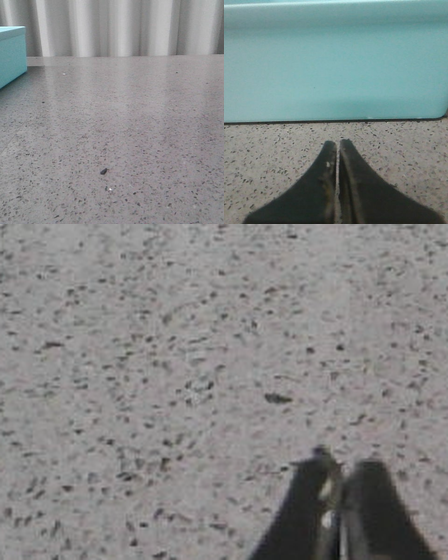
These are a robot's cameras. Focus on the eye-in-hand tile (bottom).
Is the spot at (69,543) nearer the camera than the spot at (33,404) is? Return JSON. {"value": true}
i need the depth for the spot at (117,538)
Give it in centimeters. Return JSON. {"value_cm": 16.8}
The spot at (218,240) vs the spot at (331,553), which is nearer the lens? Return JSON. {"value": "spot at (331,553)"}
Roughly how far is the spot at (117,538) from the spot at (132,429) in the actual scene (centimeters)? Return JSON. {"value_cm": 2.8}
